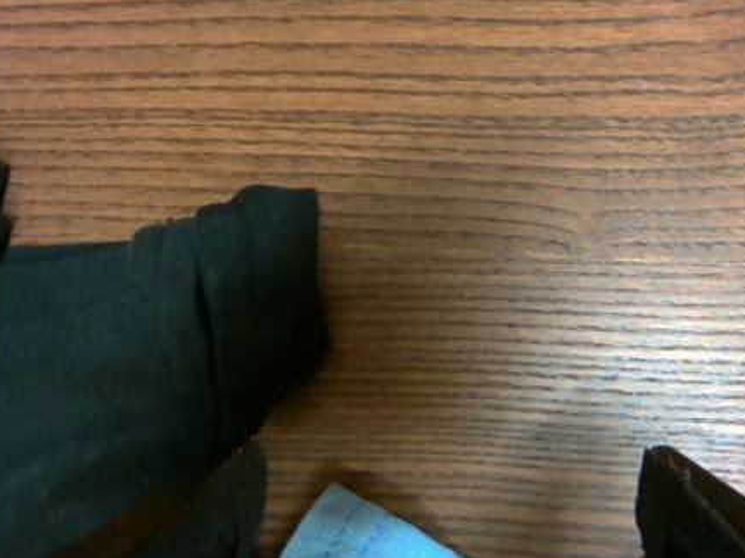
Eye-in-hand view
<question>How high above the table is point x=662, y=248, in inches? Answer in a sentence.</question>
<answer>Its height is 0.0 inches.</answer>
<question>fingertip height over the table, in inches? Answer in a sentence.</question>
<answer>The tips are 1.6 inches up.</answer>
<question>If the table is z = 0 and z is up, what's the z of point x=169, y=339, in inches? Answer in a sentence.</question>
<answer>Its height is 0.7 inches.</answer>
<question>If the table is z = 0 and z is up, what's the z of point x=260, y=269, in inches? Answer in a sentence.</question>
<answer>Its height is 0.6 inches.</answer>
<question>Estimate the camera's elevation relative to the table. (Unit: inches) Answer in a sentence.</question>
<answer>The camera is at 5.5 inches.</answer>
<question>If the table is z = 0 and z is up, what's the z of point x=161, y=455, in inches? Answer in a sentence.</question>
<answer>Its height is 0.6 inches.</answer>
